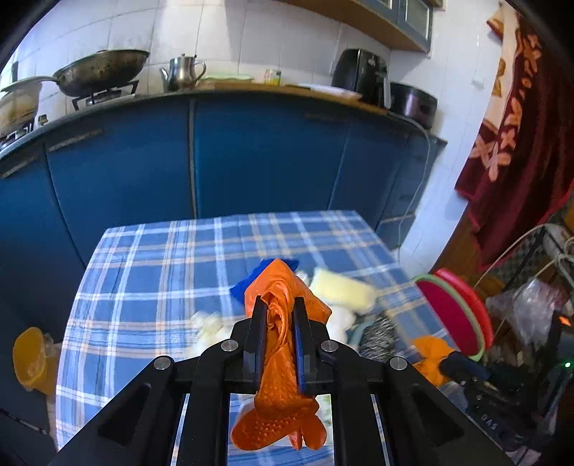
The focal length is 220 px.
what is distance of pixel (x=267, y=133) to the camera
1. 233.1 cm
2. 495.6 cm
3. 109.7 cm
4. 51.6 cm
4. 51.6 cm

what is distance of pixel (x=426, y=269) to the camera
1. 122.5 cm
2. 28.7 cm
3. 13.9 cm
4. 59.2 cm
1. 122.5 cm

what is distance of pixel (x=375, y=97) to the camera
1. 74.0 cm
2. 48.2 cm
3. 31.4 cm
1. 74.0 cm

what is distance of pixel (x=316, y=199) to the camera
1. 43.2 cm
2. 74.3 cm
2. 74.3 cm

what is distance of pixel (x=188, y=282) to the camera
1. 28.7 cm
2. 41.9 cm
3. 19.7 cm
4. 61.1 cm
1. 28.7 cm

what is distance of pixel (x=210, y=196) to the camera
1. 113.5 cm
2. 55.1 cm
2. 55.1 cm

